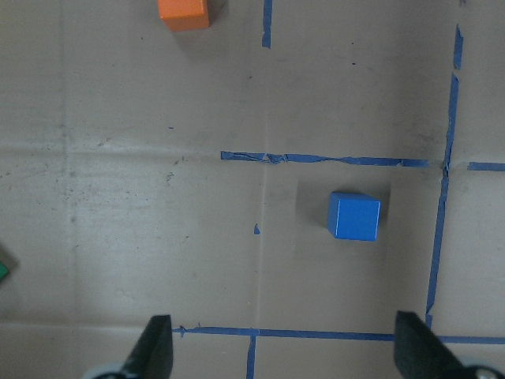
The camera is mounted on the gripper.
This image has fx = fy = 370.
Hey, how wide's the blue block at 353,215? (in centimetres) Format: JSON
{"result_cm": 6.0}
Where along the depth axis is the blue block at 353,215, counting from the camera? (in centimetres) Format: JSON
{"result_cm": 42.8}
